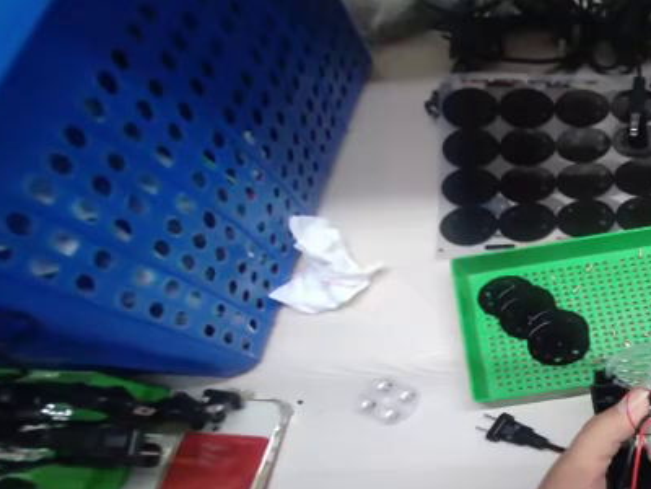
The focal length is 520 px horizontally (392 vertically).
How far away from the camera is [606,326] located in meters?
0.345

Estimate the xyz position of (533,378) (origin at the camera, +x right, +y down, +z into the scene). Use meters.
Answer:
(0.123, 0.112, 0.351)

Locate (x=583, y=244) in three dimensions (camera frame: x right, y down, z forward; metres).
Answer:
(0.169, -0.016, 0.382)

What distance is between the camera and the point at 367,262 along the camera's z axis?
1.607 ft

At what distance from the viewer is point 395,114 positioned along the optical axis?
57.4cm

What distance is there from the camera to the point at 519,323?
1.251 feet

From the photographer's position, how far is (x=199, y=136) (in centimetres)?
42.8

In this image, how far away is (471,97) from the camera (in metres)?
0.536

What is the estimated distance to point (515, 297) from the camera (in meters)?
0.397

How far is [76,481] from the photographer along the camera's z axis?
0.413 meters

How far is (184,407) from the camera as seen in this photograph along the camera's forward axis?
40.9 cm
